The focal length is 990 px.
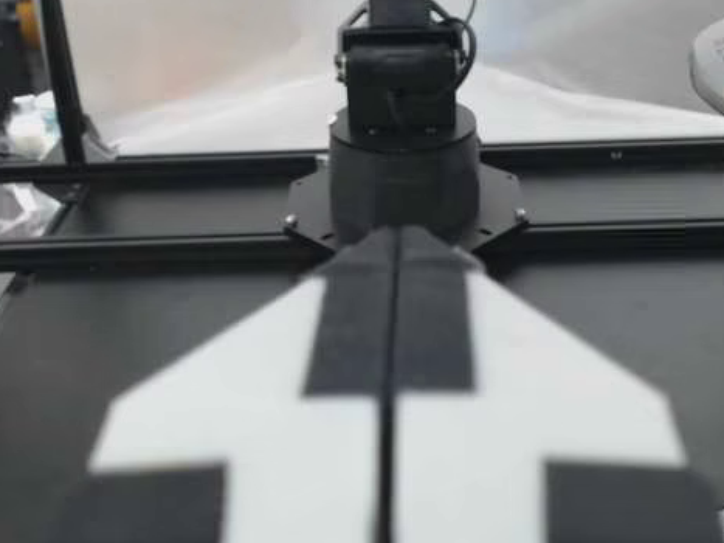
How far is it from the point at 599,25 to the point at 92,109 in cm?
51.7

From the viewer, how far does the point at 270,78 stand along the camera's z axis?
1.002 metres

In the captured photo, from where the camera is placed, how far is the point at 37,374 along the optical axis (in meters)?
0.670

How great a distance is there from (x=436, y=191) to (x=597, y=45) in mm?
344

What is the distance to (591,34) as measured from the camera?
3.264 feet

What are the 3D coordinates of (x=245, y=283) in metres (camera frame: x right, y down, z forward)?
(-0.090, 0.009, 0.773)

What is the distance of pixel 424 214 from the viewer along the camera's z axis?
30.08 inches

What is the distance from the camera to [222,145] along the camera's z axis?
1016 mm

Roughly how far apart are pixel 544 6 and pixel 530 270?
1.153 feet

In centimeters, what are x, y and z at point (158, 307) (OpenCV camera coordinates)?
(-15.2, 2.7, 74.3)

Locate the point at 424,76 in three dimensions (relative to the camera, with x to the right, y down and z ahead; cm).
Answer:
(4.5, -14.2, 71.8)

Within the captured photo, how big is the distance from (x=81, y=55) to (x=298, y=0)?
219 millimetres

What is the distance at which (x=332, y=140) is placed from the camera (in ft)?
2.572

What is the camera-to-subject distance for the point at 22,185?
95.9 cm

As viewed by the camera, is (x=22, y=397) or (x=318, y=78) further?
(x=318, y=78)

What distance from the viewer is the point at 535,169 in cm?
94.1

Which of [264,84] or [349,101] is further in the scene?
[264,84]

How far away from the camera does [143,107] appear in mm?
1007

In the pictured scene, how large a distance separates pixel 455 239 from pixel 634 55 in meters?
0.353

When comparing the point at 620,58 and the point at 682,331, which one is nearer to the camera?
the point at 682,331

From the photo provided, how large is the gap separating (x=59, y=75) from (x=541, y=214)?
48.1cm
